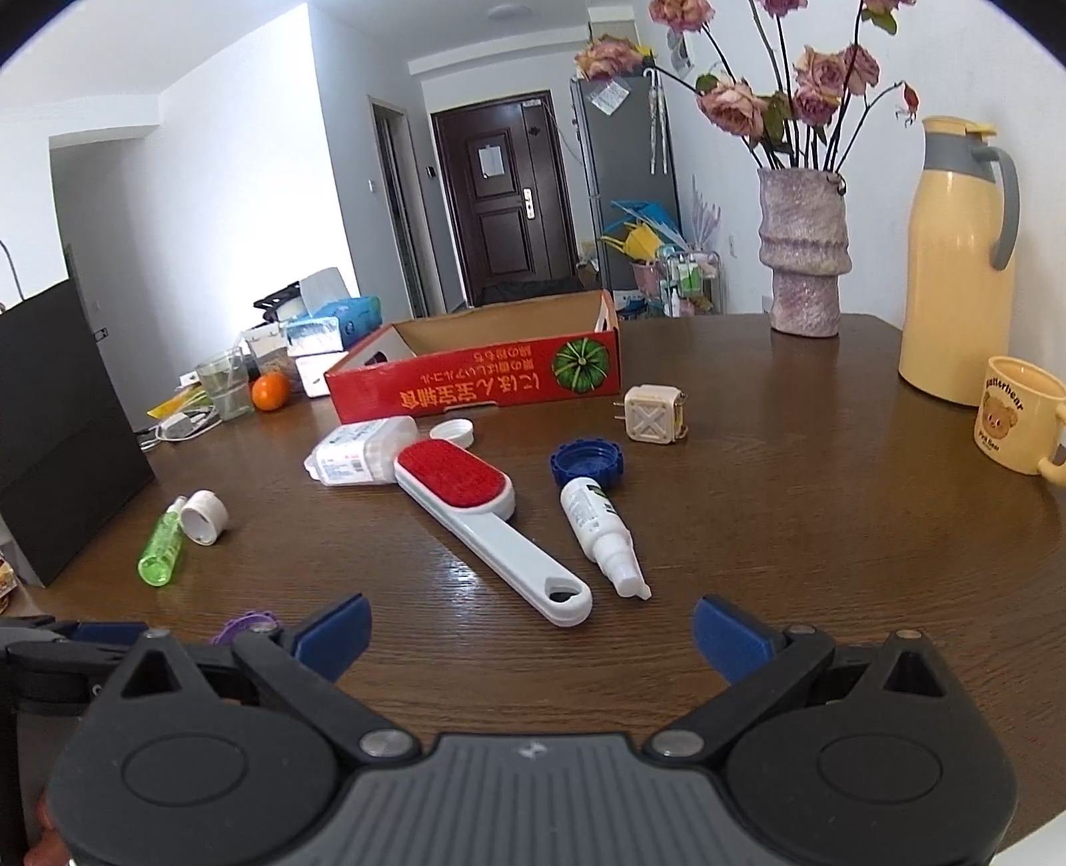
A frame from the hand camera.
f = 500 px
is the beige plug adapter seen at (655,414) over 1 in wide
yes
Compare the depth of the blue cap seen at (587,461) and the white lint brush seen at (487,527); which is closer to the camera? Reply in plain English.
I'd say the white lint brush.
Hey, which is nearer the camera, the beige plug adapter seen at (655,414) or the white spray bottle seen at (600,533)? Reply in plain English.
Should be the white spray bottle.
